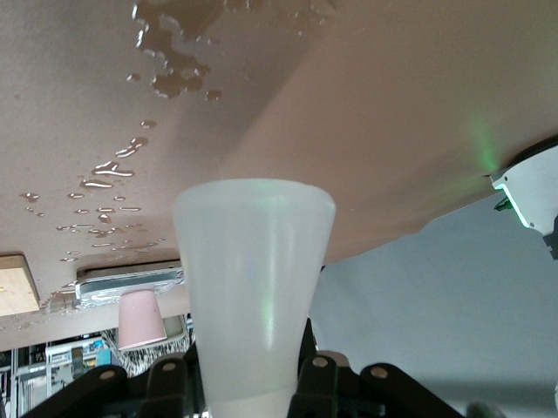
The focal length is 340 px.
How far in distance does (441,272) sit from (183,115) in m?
1.475

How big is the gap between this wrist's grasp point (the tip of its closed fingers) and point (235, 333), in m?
0.049

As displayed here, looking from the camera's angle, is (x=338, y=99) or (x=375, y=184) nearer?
(x=338, y=99)

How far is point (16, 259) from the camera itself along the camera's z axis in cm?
38.3

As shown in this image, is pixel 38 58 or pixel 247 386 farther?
pixel 38 58

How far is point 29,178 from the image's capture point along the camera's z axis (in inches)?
9.75

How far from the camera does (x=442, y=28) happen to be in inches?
7.86

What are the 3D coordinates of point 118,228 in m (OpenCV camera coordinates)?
(-0.187, 0.021, 0.385)

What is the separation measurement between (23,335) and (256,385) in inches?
51.48

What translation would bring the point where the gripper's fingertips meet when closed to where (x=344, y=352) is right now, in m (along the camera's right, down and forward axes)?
(0.381, 0.765, 1.788)

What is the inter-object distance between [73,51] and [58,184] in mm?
143

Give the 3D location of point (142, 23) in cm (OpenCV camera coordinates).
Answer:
(-6.3, -8.5, 15.2)

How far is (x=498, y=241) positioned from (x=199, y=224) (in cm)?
141.4

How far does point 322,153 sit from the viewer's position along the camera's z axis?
12.80 inches

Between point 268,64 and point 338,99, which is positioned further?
point 338,99

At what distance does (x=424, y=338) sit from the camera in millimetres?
1529

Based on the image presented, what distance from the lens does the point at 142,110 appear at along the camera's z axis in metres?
0.207

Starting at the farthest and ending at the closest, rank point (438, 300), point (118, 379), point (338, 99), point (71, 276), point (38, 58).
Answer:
point (438, 300), point (71, 276), point (338, 99), point (38, 58), point (118, 379)

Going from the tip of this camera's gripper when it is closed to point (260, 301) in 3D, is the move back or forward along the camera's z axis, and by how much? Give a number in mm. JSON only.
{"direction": "back", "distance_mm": 47}

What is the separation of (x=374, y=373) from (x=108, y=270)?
0.519 meters

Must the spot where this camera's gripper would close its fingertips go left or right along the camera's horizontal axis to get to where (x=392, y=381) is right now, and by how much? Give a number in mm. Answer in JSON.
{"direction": "right", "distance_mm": 45}

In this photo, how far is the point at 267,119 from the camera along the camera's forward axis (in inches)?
9.76

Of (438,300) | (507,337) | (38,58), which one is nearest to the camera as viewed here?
(38,58)

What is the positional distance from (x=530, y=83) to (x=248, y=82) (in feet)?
0.819

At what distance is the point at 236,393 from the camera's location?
117 millimetres

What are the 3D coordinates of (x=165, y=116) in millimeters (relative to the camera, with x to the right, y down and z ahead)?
(-75, -61, 217)

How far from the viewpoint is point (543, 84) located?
293 millimetres
